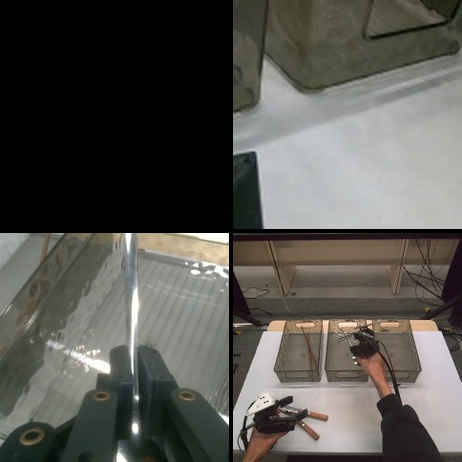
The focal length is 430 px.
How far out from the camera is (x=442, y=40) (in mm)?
310

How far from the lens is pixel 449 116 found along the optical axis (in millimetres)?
271

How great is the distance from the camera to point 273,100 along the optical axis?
0.814ft

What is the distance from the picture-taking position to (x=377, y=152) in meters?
0.231

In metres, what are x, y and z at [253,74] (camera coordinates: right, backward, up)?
(-0.046, -0.225, 0.020)

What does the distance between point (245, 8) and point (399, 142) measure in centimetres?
10.5

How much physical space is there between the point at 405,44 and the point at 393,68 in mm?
19

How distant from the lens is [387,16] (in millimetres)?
280

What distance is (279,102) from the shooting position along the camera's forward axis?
24.8 cm

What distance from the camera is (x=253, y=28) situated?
0.207m

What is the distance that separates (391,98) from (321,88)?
4.4 centimetres

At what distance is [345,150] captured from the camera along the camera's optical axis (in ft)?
0.745

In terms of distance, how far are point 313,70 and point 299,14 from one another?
0.103 ft

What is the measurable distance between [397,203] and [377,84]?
100mm

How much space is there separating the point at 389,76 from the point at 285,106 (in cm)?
8.0

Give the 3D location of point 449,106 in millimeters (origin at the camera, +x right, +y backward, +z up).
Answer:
(67, -279, 5)

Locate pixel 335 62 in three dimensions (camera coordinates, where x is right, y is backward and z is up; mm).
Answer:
(-6, -255, 30)

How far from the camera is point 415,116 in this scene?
264 millimetres
